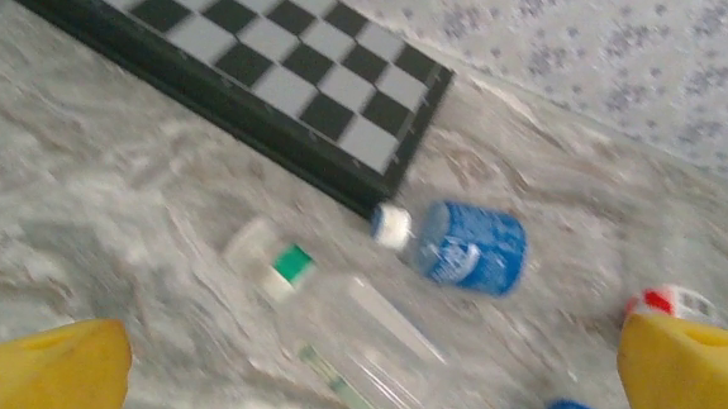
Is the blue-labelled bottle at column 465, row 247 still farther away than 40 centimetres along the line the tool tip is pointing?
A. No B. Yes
A
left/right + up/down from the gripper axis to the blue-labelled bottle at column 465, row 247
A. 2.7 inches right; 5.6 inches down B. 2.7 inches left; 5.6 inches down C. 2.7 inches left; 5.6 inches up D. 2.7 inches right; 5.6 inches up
A
